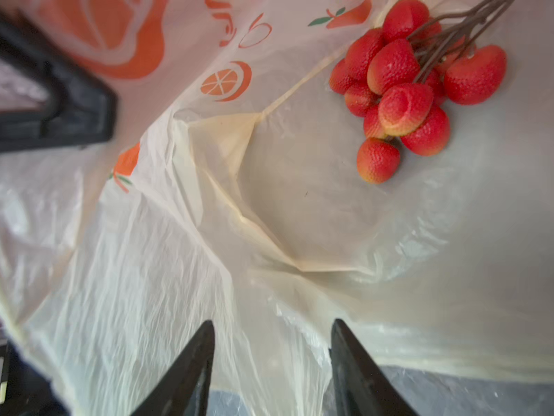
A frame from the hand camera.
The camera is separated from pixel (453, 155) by 21 centimetres.
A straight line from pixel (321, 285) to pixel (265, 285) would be 7 centimetres long.
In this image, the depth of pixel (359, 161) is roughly 22 centimetres.
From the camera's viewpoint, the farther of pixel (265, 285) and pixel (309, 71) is pixel (309, 71).
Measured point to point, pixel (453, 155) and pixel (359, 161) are 8 centimetres apart.
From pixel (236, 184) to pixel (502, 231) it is 28 centimetres.
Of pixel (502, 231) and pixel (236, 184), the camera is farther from pixel (236, 184).
